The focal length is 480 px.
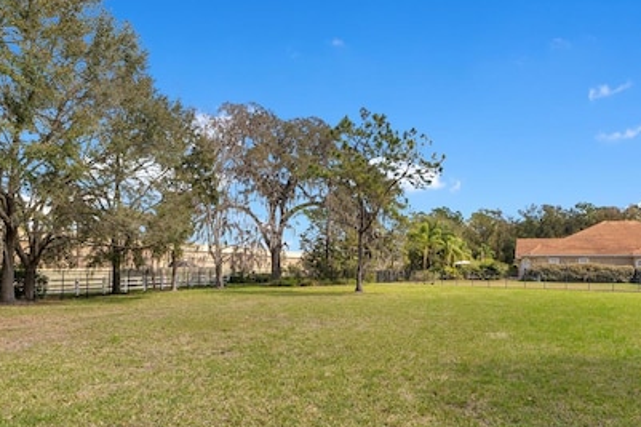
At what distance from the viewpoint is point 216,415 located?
4.47 m

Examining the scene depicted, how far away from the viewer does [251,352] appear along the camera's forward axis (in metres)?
7.52

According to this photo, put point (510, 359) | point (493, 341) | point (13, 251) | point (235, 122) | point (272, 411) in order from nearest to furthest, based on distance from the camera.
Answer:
point (272, 411) → point (510, 359) → point (493, 341) → point (13, 251) → point (235, 122)

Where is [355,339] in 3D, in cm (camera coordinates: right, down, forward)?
(65, 229, 856)

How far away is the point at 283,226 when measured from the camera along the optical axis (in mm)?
32963

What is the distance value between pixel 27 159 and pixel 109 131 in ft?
12.7

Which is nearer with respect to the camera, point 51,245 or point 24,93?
point 24,93

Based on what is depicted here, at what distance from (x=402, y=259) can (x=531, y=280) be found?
35.9ft

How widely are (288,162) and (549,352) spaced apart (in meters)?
25.8

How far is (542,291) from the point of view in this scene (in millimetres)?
22722

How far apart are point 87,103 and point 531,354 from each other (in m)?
17.2

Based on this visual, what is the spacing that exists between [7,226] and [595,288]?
2893cm

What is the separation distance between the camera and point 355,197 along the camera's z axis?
83.8 ft

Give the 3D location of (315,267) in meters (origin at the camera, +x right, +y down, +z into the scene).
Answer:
(-0.23, 3.91, 34.27)

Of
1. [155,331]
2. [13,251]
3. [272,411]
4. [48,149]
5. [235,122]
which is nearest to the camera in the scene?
[272,411]

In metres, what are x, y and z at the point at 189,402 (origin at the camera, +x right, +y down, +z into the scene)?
(-1.30, 1.91, 4.90)

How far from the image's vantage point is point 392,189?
22.4 metres

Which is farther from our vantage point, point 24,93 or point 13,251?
point 13,251

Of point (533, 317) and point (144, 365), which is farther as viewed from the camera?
point (533, 317)

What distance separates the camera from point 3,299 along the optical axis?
715 inches

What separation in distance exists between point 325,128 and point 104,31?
640 inches

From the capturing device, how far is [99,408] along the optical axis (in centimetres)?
476

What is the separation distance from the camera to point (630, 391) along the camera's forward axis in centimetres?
482
